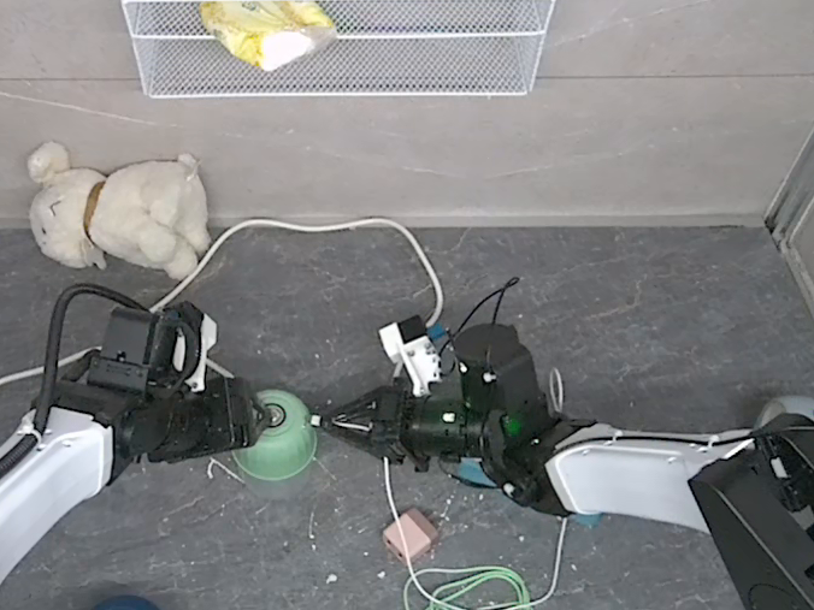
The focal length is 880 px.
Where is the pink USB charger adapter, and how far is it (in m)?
(412, 534), 0.915 m
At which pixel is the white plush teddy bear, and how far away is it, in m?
(143, 212), 1.110 m
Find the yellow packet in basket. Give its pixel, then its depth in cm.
(258, 12), 87.0 cm
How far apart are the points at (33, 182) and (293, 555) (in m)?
0.600
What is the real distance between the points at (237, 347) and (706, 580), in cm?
58.6
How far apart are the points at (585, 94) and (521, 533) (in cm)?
54.8
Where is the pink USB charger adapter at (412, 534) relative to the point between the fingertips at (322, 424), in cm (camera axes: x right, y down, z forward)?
9.4, 11.9, 2.5
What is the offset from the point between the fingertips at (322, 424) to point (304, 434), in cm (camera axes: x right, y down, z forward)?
-1.8, 1.2, 0.4
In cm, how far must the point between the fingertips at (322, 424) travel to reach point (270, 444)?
5.7
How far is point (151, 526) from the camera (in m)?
0.947
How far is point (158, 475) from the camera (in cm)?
98.8
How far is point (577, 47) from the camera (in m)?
1.058
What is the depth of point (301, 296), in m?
1.153
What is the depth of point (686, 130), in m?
1.162
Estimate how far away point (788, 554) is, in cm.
50.7
